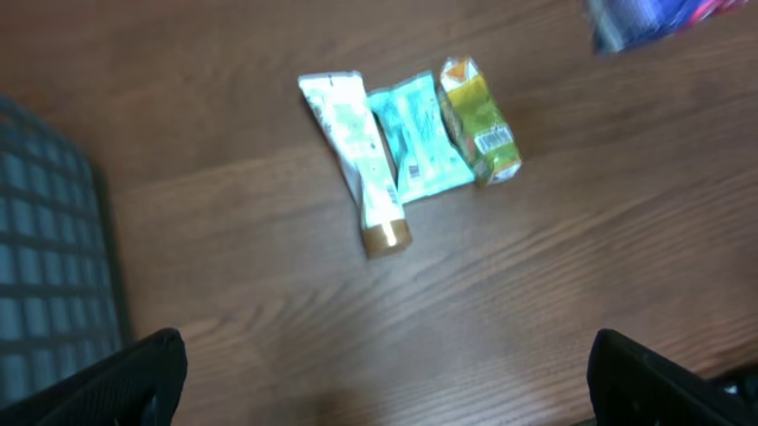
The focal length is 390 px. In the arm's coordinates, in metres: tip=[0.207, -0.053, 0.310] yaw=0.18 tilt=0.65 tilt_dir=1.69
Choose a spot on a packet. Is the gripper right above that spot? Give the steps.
Packet: pixel (432, 169)
Spot straight below the gripper: (363, 303)
Offset right in the image ≈ 0.072 m
Offset up in the image ≈ 0.143 m
Image right, in the arm's axes = (cos(yaw), sin(yaw)) = (cos(0.18), sin(0.18)) = (0.984, 0.179)
Image up, in the arm's axes = (-sin(yaw), cos(yaw)) = (-0.179, 0.984)
Move = offset right × image right + offset up × image up = 0.072 × (0.984, 0.179) + 0.143 × (-0.179, 0.984) = (0.045, 0.154) m
New position = tip + move = (0.207, -0.053) + (0.045, 0.154) = (0.252, 0.101) m
Distance to move = √(0.045² + 0.154²) = 0.160 m
Lined up (within 0.02 m)? 0.160 ≥ 0.02, so no
